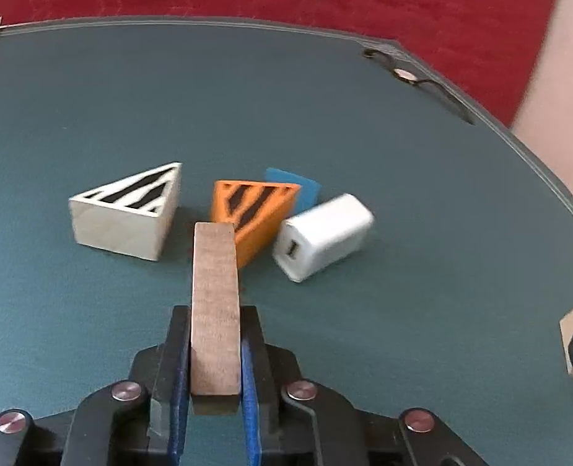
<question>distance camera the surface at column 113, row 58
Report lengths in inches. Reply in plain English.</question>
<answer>The surface at column 113, row 58 has a depth from the camera of 12.6 inches.</answer>
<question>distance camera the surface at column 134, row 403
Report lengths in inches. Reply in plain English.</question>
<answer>The surface at column 134, row 403 has a depth from the camera of 2.9 inches.</answer>
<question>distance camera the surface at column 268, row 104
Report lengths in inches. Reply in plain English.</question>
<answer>The surface at column 268, row 104 has a depth from the camera of 12.4 inches.</answer>
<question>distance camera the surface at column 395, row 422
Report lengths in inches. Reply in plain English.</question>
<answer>The surface at column 395, row 422 has a depth from the camera of 3.1 inches.</answer>
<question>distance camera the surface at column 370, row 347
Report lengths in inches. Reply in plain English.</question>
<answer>The surface at column 370, row 347 has a depth from the camera of 6.7 inches.</answer>
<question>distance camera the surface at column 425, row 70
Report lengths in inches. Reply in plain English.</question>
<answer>The surface at column 425, row 70 has a depth from the camera of 20.8 inches.</answer>
